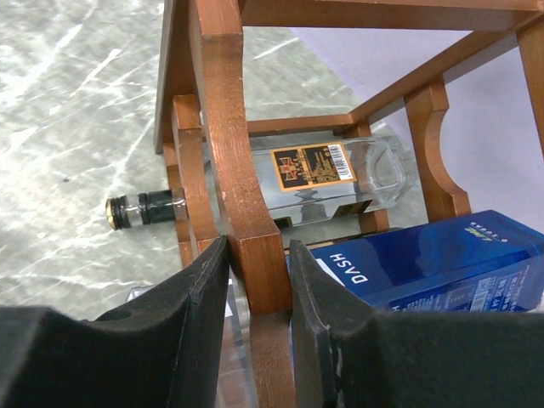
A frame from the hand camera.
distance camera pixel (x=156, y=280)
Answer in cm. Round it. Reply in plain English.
The photo places pixel (x=156, y=280) at a depth of 36 centimeters.
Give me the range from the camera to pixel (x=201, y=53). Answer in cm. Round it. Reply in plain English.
From where the picture was taken, pixel (x=201, y=53) is about 13 centimeters away.
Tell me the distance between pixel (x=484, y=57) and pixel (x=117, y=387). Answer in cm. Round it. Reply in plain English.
Between pixel (x=484, y=57) and pixel (x=117, y=387), the distance is 29 centimeters.
